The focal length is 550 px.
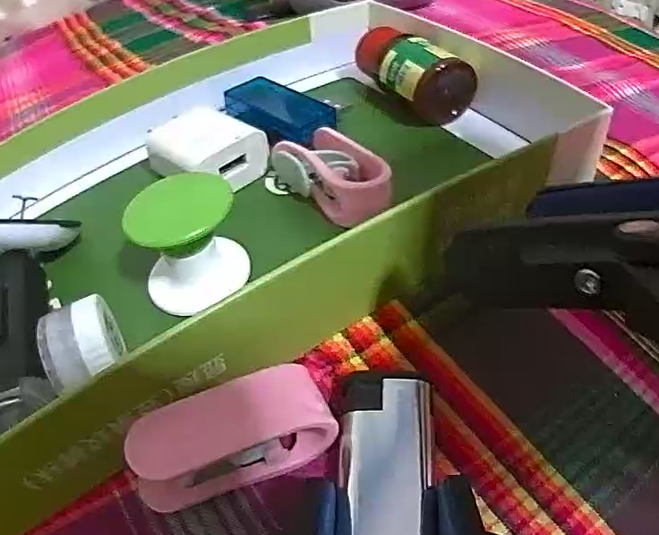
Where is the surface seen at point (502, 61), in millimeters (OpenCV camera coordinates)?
(70, -89, 213)

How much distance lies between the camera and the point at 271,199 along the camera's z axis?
0.199 meters

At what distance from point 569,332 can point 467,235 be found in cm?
6.0

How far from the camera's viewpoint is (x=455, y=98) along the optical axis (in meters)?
0.223

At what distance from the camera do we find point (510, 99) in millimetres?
219

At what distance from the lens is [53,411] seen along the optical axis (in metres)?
0.104

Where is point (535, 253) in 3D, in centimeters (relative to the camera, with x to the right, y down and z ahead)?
(3.9, -0.3, 10.1)

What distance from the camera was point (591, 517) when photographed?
0.365 feet

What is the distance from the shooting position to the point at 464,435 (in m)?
0.131

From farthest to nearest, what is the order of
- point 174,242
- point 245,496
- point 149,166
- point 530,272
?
1. point 149,166
2. point 174,242
3. point 245,496
4. point 530,272

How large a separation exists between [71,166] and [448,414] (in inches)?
7.20

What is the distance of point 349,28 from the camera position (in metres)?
0.267

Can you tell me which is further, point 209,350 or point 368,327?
point 368,327

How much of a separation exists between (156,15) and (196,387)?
0.375m

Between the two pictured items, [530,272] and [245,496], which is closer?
[530,272]

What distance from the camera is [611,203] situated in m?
0.128

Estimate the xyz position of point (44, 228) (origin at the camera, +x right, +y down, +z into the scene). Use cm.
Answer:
(-9.5, -1.6, 16.6)

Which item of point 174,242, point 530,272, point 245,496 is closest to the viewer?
point 530,272

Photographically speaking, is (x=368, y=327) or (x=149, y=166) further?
(x=149, y=166)

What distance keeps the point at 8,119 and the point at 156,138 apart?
164 mm

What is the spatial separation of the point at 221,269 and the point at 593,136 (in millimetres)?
136

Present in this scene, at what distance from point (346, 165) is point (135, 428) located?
113 millimetres

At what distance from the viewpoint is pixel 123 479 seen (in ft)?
0.420
